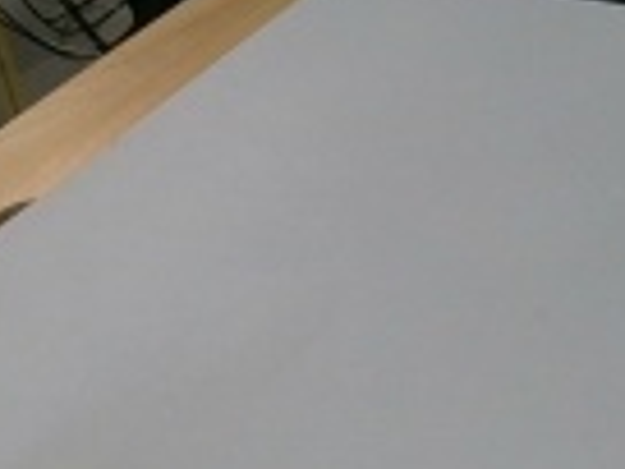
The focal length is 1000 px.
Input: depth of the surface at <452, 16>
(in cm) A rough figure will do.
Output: 51 centimeters.
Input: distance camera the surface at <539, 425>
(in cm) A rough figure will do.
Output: Depth: 31 centimeters.
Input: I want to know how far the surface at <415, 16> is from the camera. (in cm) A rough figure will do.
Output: The surface at <415, 16> sits about 52 centimeters away.
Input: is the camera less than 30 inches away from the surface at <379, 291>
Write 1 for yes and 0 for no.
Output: 1
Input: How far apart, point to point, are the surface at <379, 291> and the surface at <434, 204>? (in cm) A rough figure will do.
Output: Close to 5 centimeters.
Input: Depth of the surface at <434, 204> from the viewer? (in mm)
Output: Estimated at 400 millimeters.
